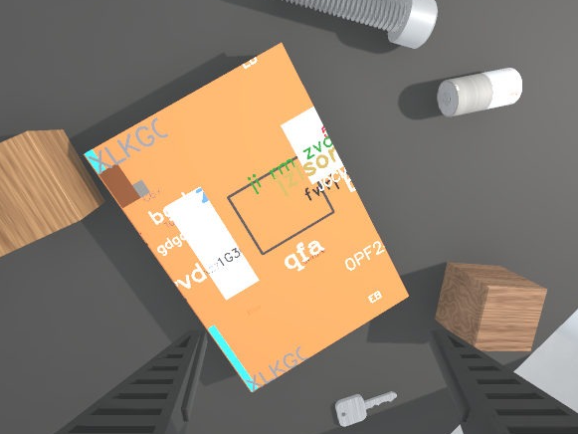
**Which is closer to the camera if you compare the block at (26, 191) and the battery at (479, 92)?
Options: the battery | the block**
the block

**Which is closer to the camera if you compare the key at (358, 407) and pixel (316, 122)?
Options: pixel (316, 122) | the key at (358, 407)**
pixel (316, 122)

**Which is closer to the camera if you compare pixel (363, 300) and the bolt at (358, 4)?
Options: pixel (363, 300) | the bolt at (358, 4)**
the bolt at (358, 4)

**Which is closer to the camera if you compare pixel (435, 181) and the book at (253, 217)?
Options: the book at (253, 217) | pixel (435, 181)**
the book at (253, 217)

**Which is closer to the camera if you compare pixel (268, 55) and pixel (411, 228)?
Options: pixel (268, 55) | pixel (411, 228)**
pixel (268, 55)

